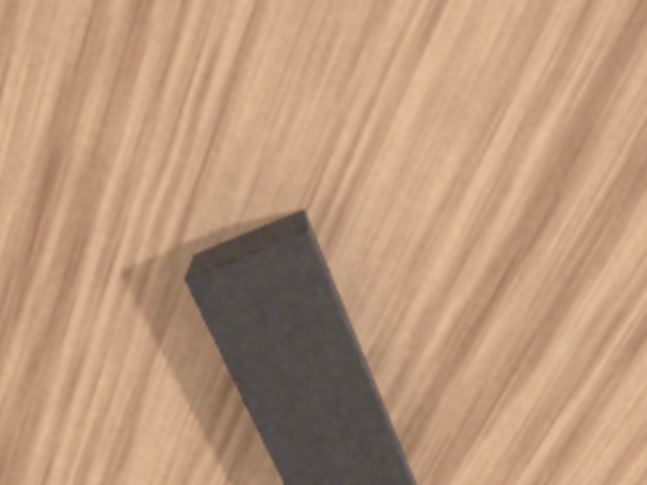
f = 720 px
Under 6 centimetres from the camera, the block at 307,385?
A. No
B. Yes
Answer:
A
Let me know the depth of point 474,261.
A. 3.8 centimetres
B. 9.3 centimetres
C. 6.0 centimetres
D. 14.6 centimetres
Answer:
D
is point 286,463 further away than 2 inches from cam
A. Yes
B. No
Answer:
A
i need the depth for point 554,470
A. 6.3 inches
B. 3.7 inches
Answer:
A
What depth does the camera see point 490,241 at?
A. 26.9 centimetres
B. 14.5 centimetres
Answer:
B
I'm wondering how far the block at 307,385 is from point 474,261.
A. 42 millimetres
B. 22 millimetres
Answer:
A
